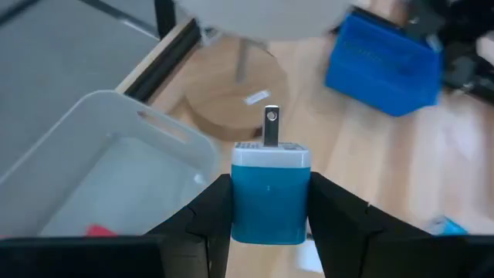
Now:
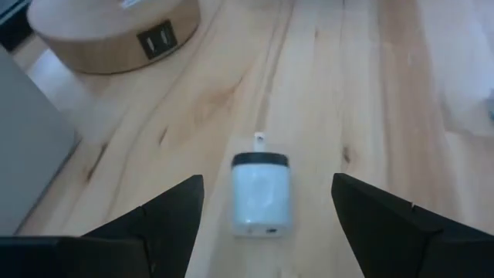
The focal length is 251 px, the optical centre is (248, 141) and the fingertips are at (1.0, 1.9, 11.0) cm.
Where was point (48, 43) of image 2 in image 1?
[191, 111]
